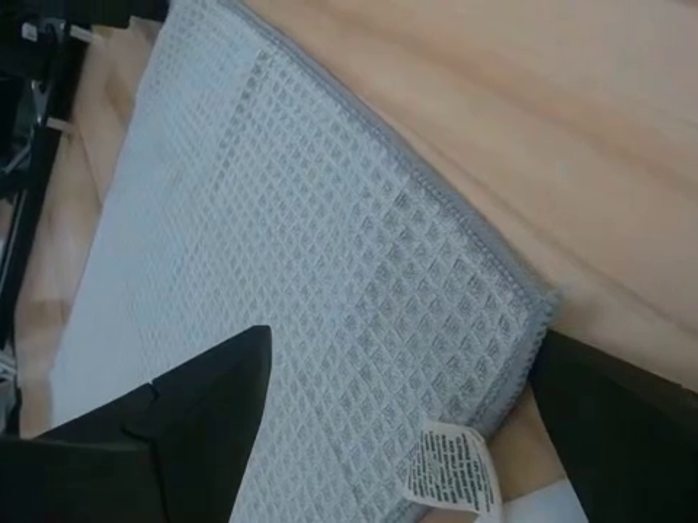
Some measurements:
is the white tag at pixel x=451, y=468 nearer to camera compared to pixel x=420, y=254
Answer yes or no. Yes
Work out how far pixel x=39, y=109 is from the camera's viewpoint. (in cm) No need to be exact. 56 cm or so.
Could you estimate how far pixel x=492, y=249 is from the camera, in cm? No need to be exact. Close to 12 cm.
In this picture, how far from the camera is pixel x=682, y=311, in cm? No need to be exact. Pixel x=682, y=311 sits about 9 cm away.
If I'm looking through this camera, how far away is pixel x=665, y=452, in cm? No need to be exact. About 7 cm.
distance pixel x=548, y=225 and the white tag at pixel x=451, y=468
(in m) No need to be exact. 0.06 m or so.
